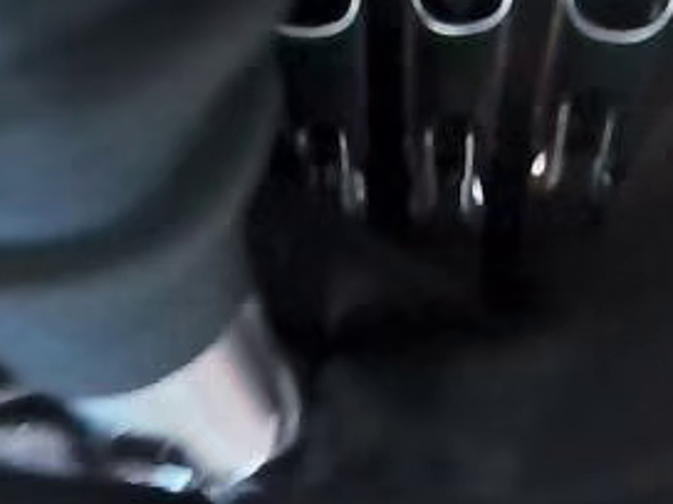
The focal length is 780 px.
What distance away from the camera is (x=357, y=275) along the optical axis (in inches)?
4.77

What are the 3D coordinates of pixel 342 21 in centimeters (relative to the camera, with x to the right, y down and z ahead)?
(0.1, -2.8, 10.3)

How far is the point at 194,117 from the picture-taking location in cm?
7.1

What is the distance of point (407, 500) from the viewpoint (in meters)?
0.12

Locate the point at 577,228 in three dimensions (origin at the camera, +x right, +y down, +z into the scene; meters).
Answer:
(0.038, -0.003, 0.124)

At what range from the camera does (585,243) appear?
0.409 ft

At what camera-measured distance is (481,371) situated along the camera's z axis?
0.400ft

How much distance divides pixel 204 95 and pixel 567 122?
63mm

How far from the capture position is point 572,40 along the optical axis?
10.7 centimetres

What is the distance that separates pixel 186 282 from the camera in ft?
0.27

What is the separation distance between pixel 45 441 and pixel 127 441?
0.01m

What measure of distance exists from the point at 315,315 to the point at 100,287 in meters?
0.05

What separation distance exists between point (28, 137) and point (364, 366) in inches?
2.88

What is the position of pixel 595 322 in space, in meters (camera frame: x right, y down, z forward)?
(0.041, 0.011, 0.123)

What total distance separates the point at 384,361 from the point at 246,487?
0.03 m

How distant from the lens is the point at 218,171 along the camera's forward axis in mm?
78

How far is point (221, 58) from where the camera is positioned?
0.07 meters

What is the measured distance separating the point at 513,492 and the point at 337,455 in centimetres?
3.0
